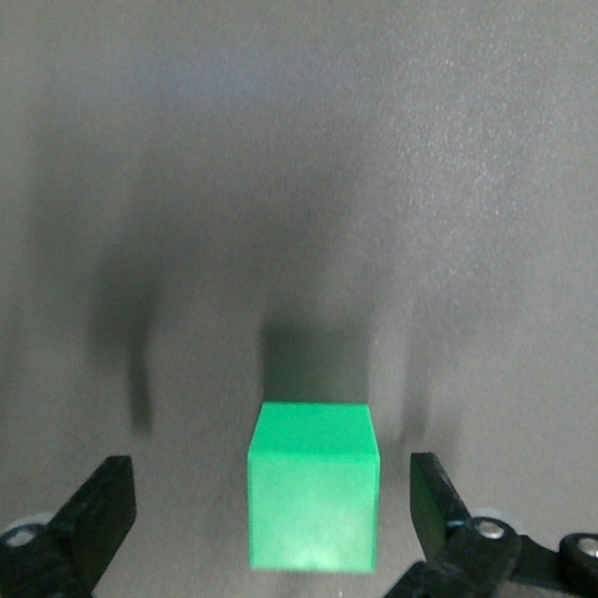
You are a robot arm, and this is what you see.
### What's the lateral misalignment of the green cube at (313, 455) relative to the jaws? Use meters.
right: 0.013

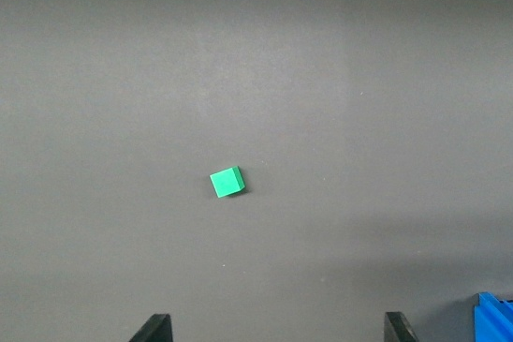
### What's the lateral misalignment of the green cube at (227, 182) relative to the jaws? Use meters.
left: 0.098

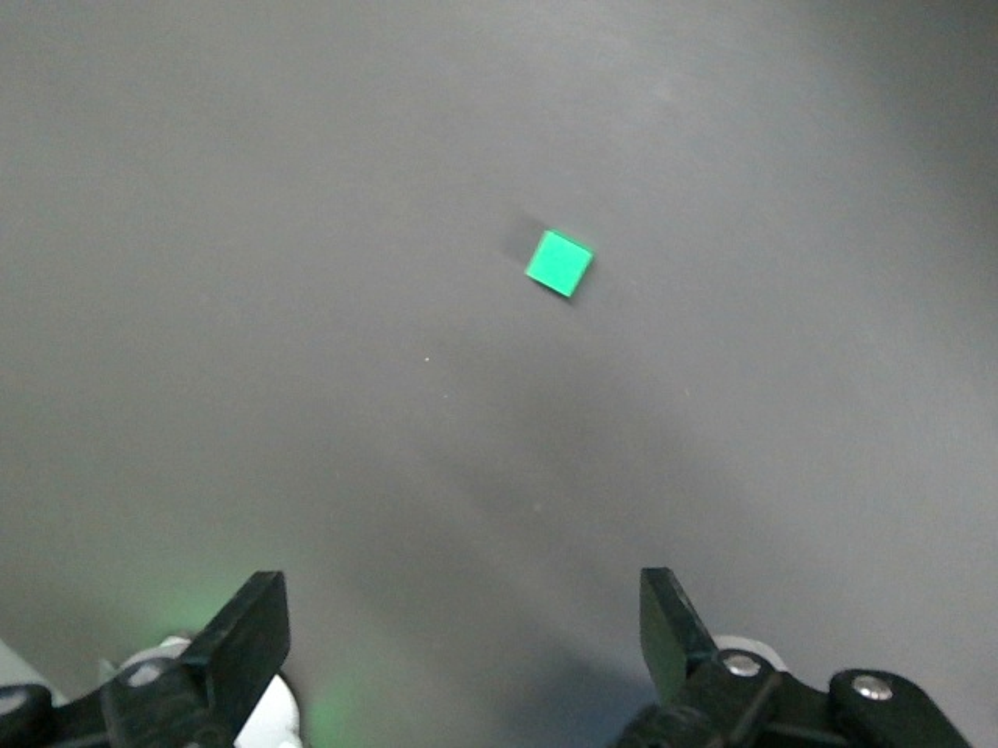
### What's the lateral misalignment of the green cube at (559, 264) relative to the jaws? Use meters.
right: 0.049

